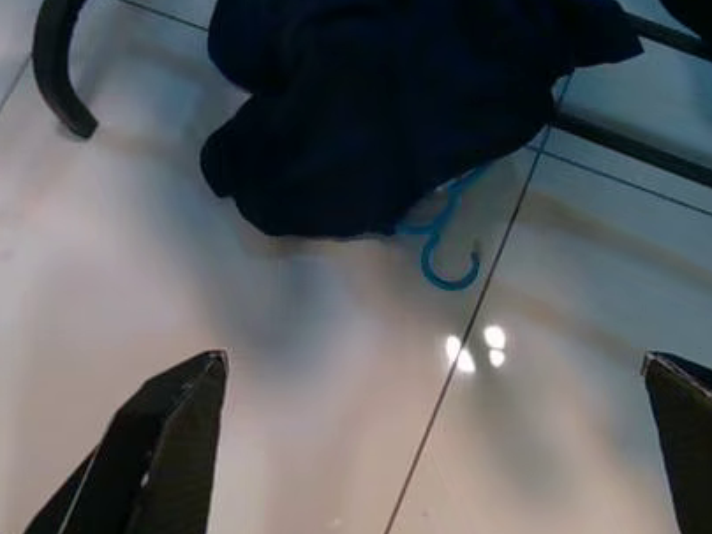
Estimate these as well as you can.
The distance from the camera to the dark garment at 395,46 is 65 cm.
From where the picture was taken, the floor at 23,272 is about 75 cm away.
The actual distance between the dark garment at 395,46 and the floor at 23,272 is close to 45 cm.
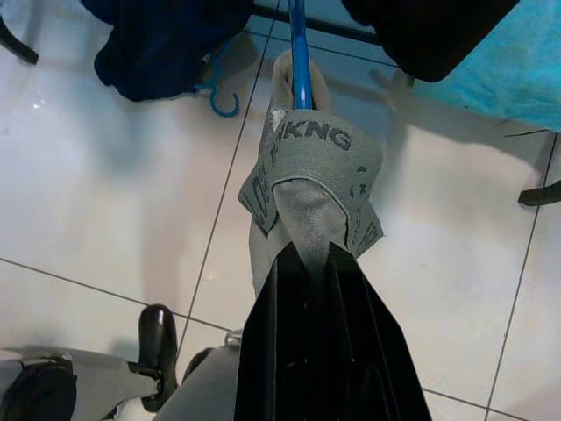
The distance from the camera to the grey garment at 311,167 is 12 cm.
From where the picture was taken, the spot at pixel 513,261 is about 66 cm away.
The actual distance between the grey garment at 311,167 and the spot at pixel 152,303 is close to 64 cm.
